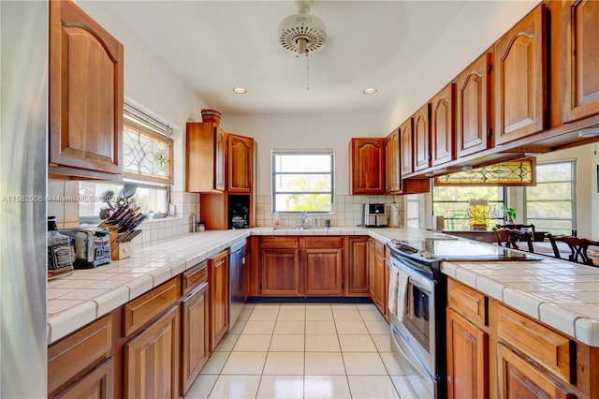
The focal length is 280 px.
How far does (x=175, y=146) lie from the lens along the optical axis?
2.98 m

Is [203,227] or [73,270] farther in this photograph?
[203,227]

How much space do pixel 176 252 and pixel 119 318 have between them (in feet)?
2.62

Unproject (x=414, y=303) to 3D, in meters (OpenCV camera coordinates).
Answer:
(0.75, 0.68, 1.80)

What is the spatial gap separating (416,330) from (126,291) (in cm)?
165

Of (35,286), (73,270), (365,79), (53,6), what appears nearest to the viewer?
(35,286)

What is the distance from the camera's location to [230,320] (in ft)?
8.09

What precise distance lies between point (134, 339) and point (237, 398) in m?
0.93

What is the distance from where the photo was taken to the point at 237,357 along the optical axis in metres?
2.16

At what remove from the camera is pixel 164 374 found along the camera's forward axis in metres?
1.36

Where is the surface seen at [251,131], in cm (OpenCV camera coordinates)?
(-71, -100, 404)

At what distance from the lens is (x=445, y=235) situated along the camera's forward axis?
2.61 m

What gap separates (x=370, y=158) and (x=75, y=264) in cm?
319

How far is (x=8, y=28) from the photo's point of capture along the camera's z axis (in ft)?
1.70

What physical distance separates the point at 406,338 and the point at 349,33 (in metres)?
2.28

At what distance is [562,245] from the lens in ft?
4.99

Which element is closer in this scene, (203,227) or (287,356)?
(287,356)

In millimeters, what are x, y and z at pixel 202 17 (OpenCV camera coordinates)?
(-694, -1304, 1971)

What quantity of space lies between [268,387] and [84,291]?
1.34 meters

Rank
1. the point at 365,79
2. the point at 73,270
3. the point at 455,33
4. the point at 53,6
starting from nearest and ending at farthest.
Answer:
the point at 53,6
the point at 73,270
the point at 455,33
the point at 365,79

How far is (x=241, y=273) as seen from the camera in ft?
9.53

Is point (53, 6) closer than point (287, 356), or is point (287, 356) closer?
point (53, 6)

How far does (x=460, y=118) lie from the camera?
1821 millimetres
